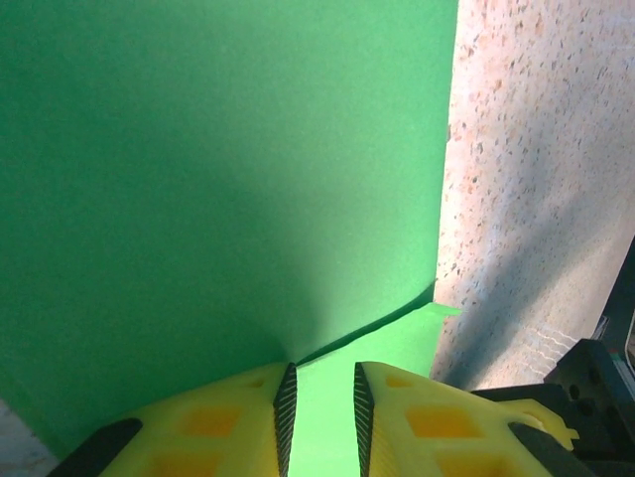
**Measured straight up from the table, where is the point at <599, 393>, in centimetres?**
Relative to the table, the height of the point at <599, 393> is 5.0cm.

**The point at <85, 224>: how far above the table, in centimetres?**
Measured up from the table, the point at <85, 224> is at 0.0cm.

